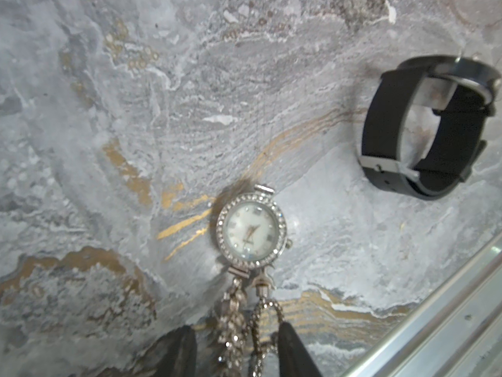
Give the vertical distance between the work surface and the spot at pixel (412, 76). 2.5 cm
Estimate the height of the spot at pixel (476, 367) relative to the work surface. 0.0 cm
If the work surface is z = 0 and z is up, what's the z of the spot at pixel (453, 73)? 3.4 cm
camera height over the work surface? 9.6 cm
